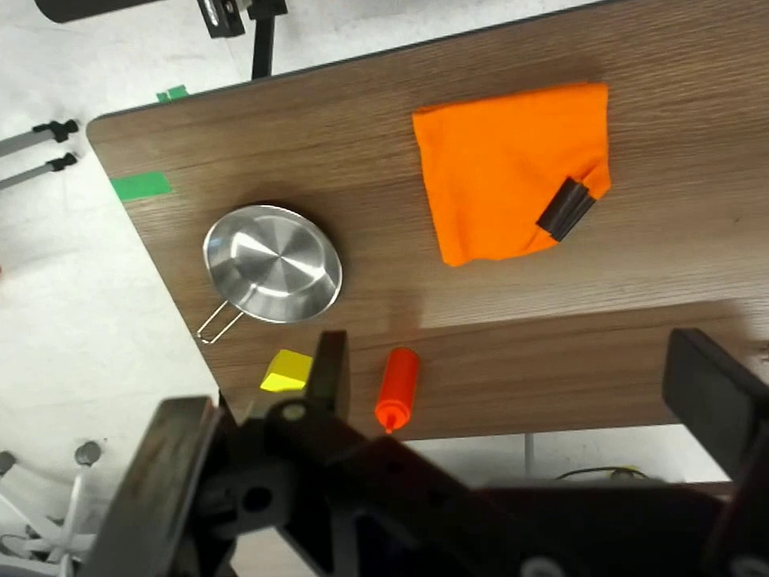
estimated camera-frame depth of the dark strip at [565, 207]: 50.6 centimetres
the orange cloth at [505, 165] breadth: 15.7 centimetres
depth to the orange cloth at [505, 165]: 50.5 centimetres
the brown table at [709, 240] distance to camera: 53.4 centimetres
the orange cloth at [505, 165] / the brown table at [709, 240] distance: 20.1 centimetres
